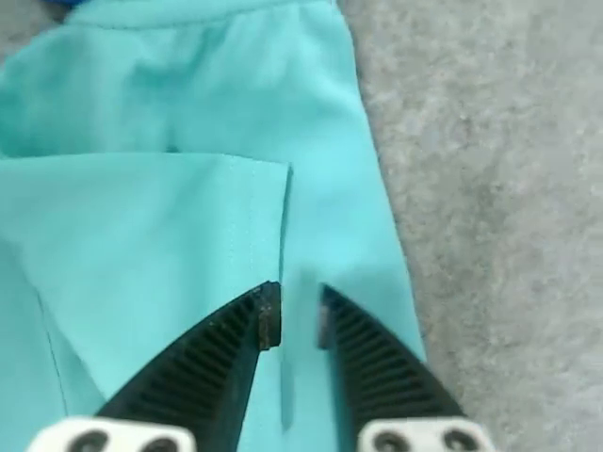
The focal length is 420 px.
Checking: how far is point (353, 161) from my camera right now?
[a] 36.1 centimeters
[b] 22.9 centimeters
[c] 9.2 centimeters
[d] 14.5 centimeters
d
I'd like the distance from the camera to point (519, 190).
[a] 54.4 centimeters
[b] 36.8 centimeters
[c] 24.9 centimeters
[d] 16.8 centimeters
d
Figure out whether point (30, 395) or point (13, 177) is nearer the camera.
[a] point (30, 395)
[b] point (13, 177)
b
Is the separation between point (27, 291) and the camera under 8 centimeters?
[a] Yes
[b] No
b
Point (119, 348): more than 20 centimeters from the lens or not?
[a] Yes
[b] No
b
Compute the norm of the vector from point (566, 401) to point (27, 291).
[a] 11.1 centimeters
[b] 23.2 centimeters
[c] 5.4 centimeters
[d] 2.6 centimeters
b
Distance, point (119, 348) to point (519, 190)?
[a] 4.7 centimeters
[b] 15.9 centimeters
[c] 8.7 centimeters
b
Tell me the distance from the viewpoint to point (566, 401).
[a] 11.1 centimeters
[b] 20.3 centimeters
b
